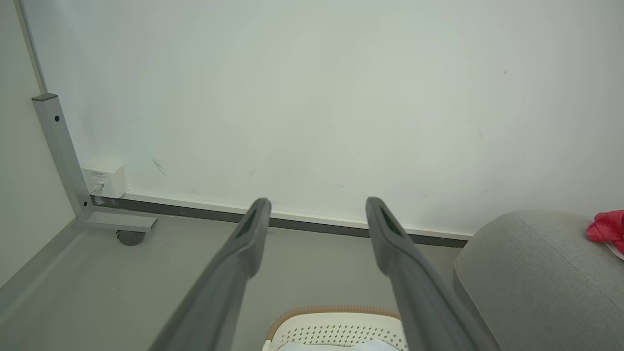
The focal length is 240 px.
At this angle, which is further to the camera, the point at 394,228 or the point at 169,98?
the point at 169,98

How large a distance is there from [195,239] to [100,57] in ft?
1.698

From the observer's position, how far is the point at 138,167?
2.236 feet

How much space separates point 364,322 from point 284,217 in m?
0.415

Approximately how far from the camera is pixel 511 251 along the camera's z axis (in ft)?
1.646

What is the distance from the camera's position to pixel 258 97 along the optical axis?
1.958 feet

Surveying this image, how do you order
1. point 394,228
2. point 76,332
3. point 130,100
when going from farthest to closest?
point 130,100 → point 76,332 → point 394,228

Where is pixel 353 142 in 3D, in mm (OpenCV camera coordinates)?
(115, -124, 671)

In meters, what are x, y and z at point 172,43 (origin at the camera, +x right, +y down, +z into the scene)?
(-0.318, -0.324, 0.525)

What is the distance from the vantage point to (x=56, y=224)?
1.709 ft

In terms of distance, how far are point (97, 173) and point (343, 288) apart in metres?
0.754

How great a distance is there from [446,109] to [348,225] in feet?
1.498

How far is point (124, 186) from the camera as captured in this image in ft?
2.281

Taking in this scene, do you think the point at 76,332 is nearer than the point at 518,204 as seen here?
Yes

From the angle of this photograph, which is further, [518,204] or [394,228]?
[518,204]

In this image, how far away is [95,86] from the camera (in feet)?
1.841

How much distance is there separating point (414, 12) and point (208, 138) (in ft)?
1.918

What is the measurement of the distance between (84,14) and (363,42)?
24.64 inches

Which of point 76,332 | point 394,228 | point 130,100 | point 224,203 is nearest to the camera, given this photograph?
point 394,228

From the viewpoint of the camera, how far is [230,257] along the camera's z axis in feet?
0.255

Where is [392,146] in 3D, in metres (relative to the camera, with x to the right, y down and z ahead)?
(0.230, -0.115, 0.682)

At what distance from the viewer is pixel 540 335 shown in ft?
1.336

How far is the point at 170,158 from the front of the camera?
67.1 cm
